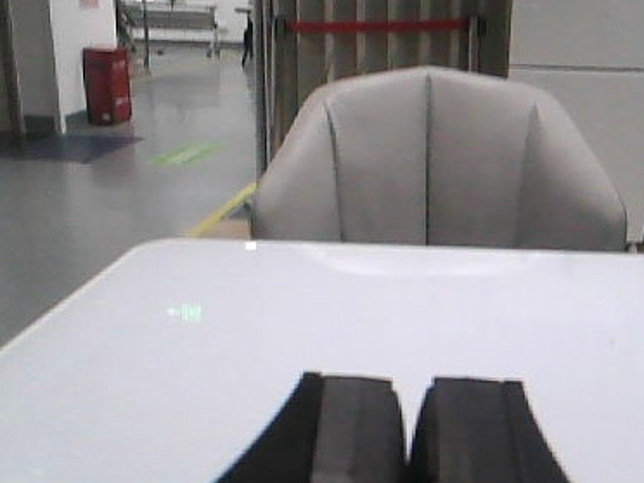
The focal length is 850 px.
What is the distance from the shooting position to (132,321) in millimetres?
720

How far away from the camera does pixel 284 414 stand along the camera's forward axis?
10.5 cm

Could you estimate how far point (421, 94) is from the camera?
122.8cm

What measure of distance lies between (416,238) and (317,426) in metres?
1.130

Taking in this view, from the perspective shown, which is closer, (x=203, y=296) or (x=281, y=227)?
(x=203, y=296)

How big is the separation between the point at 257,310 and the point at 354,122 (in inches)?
20.13

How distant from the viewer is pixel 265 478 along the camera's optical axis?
0.092m

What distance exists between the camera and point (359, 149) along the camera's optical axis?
47.03 inches

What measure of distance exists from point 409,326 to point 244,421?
201mm

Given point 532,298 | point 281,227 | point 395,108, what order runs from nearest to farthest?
point 532,298 < point 281,227 < point 395,108

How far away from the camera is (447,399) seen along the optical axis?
108 mm

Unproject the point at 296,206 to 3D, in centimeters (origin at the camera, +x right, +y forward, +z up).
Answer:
(-3.3, 113.2, 4.6)

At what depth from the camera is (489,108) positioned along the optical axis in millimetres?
1192

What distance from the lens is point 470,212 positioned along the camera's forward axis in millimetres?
1201

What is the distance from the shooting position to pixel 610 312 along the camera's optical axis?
2.411 feet

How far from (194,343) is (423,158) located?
628 millimetres

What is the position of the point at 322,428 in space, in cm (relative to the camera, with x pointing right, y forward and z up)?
(0.0, 10.2, -2.2)

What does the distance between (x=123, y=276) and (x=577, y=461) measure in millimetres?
481

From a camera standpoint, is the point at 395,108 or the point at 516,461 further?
the point at 395,108

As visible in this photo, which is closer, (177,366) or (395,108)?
(177,366)

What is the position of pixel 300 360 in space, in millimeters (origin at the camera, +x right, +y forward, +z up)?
(-16, 652, -91)

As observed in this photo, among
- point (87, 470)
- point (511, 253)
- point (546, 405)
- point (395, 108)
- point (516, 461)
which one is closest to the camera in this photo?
point (516, 461)

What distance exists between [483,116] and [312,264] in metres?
0.444
